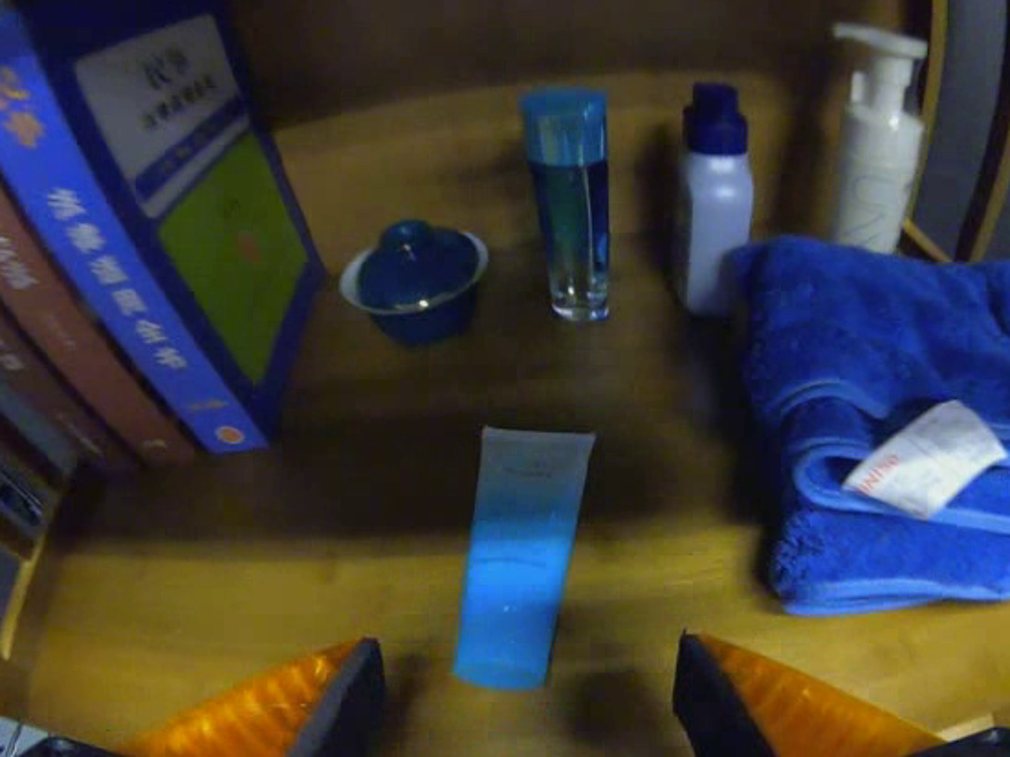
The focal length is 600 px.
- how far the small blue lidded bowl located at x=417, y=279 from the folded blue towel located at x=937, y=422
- 23 cm.
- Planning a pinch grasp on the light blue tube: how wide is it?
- 4 cm.
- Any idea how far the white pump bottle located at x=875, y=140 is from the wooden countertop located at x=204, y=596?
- 39 cm.
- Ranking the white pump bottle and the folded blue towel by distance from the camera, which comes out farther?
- The white pump bottle.
